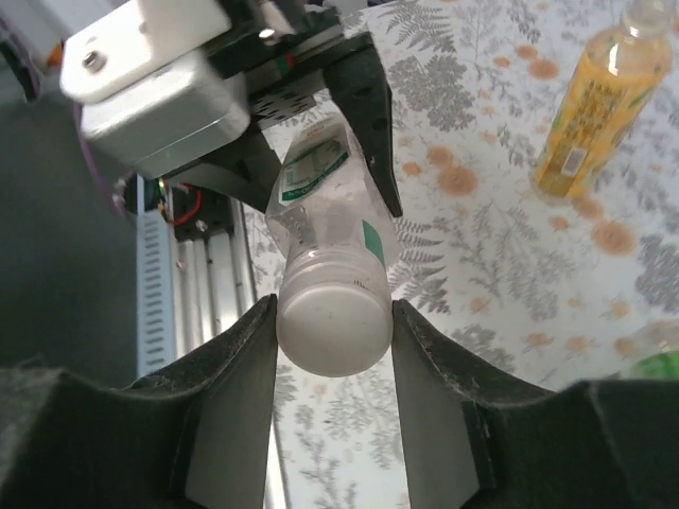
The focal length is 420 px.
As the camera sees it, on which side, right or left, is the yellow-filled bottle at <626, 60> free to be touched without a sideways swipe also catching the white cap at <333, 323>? right
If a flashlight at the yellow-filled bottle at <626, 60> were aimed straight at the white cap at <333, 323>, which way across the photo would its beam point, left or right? left
